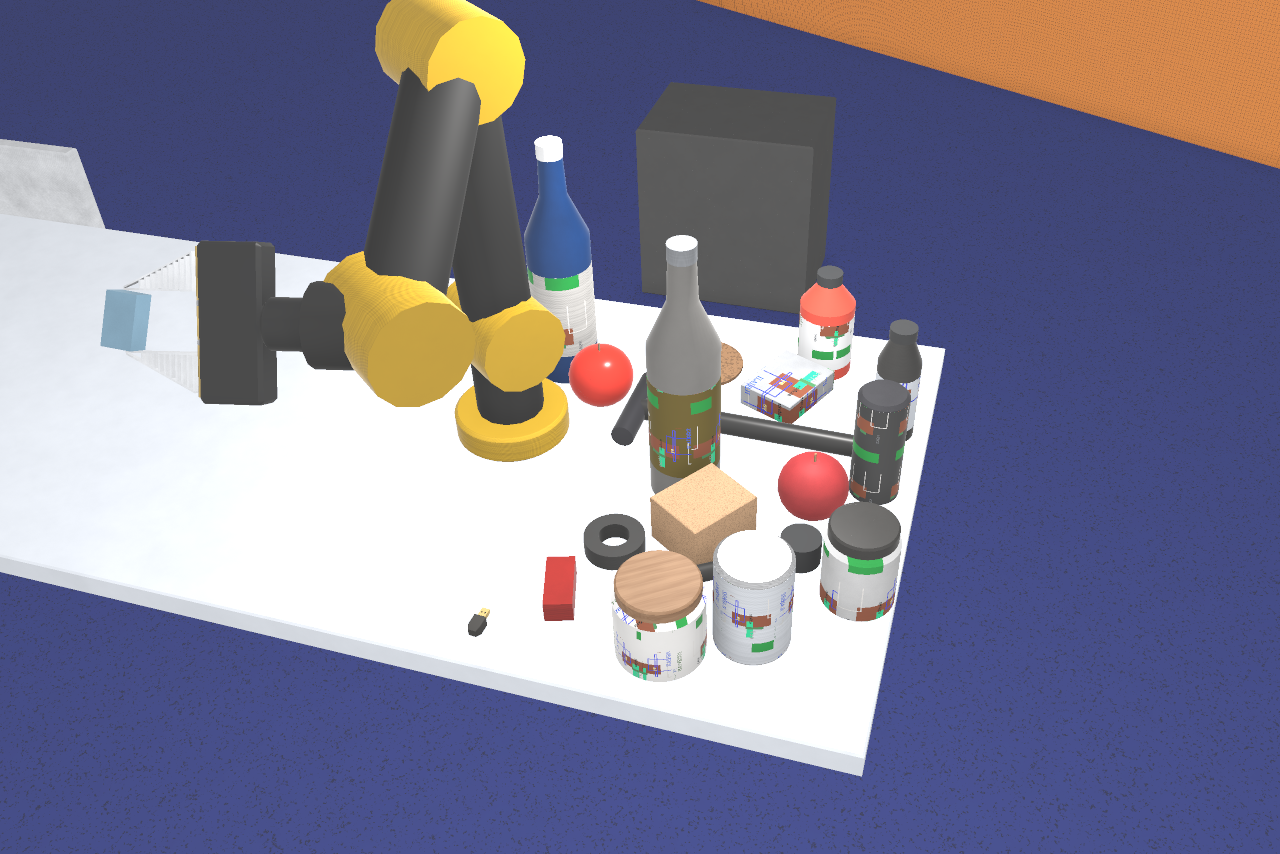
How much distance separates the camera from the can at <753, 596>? 1.04 m.
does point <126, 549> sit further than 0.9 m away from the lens Yes.
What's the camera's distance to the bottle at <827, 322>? 1.38 m.
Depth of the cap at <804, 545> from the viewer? 1.18 m.
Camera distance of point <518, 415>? 1.33 m.
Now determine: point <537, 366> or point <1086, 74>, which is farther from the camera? Point <1086, 74>.
